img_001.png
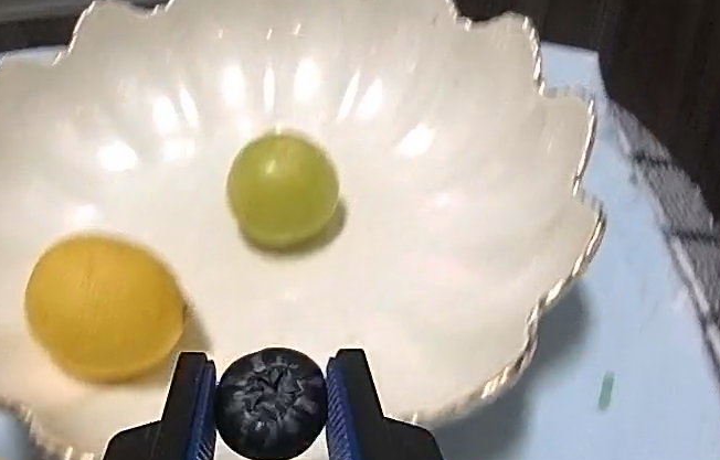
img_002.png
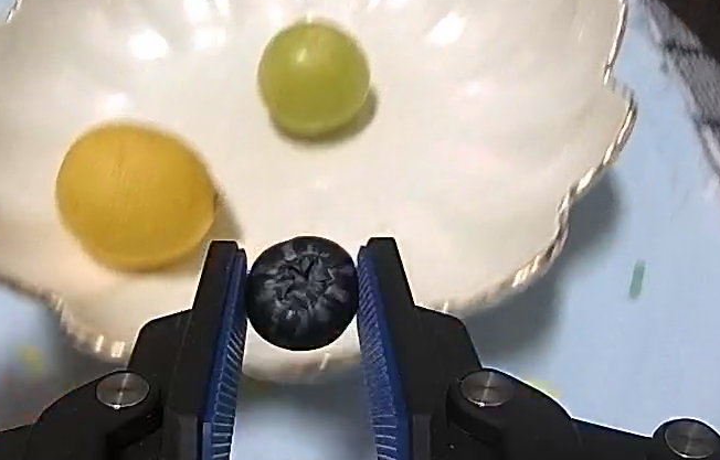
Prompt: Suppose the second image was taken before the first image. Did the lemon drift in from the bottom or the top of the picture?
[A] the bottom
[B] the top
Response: [B]

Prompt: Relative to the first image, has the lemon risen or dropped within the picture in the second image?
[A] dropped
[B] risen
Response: [B]

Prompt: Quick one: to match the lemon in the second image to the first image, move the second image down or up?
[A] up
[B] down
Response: [B]

